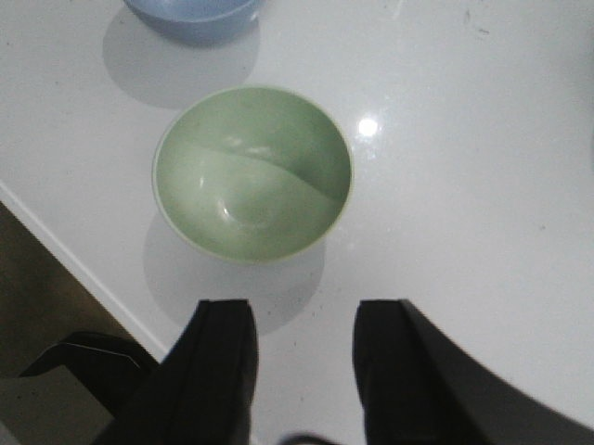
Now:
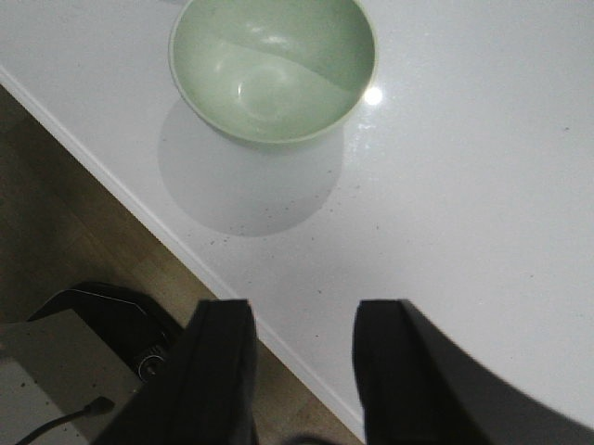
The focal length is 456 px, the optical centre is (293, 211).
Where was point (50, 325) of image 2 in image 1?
[42, 387]
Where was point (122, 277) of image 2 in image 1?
[115, 327]
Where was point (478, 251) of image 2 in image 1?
hidden
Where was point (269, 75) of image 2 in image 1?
[252, 180]
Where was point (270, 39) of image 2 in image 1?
[252, 148]
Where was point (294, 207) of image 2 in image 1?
[276, 311]
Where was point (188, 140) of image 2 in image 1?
[174, 244]
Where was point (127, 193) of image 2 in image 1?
[113, 300]
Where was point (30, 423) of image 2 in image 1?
out of view
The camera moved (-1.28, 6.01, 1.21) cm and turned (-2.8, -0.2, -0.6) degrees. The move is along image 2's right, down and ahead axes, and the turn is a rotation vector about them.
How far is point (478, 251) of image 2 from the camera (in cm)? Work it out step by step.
Match in image 1: hidden, so can't triangulate
Depth: about 32.6 cm
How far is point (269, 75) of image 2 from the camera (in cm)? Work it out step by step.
Match in image 1: (252, 180)
Lens distortion: small
Corrected for the turn = (252, 180) rotated by (2.8, 0.2, 0.6) degrees = (254, 157)
Parallax in y = 157 - 75 = 82 px
Pixels from centre = 157 - 211 = -54 px
Depth = (focal length * move down - pixels from centre * move ahead) / parallax = (456 * 6.01 - (-54) * 1.21) / 82 = (2740.56 - (-65.34)) / 82 = 2805.9 / 82 = 34.2 cm
